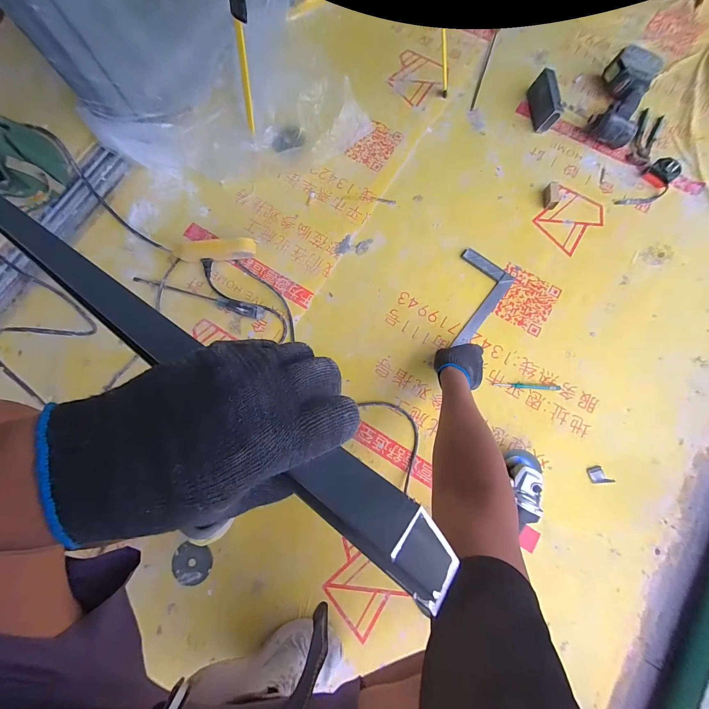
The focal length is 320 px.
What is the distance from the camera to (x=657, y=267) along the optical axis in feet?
2.482

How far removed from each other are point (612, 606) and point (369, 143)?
3.795ft

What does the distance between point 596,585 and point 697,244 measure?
2.642 ft

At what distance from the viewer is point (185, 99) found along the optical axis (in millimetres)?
843

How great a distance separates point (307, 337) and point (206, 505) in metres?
0.617

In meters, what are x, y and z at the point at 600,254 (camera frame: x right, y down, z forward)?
(0.594, -0.243, 0.781)

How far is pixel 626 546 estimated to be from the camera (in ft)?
2.115

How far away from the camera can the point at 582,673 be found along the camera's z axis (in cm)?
59.6

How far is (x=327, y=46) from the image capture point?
957 mm

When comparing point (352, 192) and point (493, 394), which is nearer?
point (493, 394)

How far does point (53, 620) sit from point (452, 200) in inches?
37.65

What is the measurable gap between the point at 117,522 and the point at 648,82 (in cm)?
125.7

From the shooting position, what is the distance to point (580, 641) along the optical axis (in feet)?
1.999

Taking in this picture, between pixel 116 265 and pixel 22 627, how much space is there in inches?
31.25

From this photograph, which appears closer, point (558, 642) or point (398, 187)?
point (558, 642)

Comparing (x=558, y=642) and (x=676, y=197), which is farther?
(x=676, y=197)

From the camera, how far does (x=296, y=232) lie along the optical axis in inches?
31.96

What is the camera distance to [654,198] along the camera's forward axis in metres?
0.792

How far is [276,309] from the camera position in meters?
0.775

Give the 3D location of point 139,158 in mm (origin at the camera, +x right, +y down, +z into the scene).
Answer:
(-547, -497, 821)

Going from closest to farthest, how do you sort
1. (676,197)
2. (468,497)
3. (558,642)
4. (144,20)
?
(468,497)
(558,642)
(144,20)
(676,197)

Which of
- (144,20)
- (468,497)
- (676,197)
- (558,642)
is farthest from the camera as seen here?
(676,197)

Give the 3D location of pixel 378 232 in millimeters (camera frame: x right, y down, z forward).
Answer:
(60, -304, 807)
